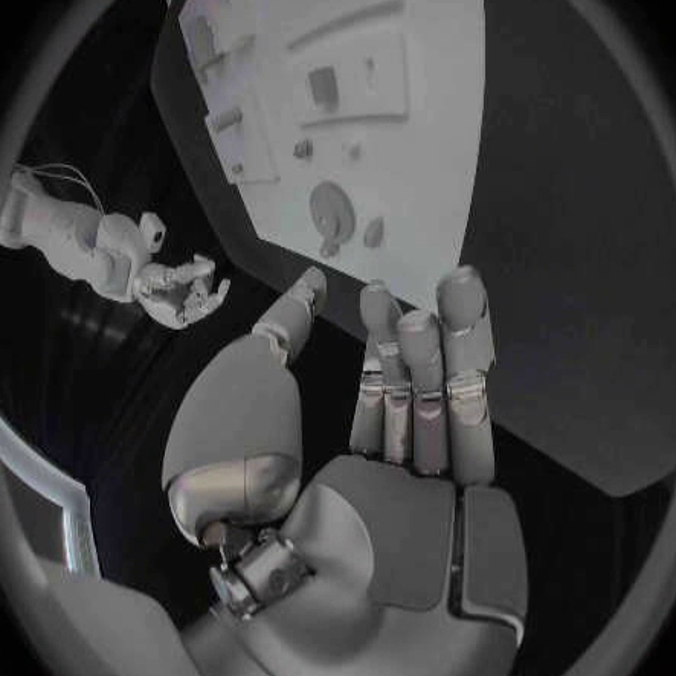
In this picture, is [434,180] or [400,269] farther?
[400,269]

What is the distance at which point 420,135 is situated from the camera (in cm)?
12.5

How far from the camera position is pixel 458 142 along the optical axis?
0.365 ft

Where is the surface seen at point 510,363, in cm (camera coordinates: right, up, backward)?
(21.1, -2.6, -20.4)

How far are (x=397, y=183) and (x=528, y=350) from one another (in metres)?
0.20

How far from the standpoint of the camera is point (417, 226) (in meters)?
0.18

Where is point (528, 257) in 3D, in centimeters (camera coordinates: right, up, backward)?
(15.8, 5.5, -12.6)

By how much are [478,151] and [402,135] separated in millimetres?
60

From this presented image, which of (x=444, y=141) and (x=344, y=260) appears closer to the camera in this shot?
(x=444, y=141)

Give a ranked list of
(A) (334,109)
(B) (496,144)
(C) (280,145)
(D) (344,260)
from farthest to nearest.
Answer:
1. (D) (344,260)
2. (C) (280,145)
3. (A) (334,109)
4. (B) (496,144)

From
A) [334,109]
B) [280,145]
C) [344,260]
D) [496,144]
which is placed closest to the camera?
[496,144]

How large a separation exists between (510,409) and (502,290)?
179 mm

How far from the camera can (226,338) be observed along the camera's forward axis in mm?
1113

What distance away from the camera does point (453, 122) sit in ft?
0.34

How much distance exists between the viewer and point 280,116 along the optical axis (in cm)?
17.9

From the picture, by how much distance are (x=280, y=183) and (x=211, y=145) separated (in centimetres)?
22.5

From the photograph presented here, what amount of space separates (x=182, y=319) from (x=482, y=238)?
17.15 inches

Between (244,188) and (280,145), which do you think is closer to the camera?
(280,145)

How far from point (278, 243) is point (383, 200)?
259 mm

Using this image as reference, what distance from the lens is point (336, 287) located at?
0.36 meters

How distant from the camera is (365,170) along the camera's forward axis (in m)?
0.17

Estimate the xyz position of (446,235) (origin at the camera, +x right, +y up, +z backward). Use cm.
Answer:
(9.9, 7.6, -16.9)

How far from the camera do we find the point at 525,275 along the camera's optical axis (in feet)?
0.45
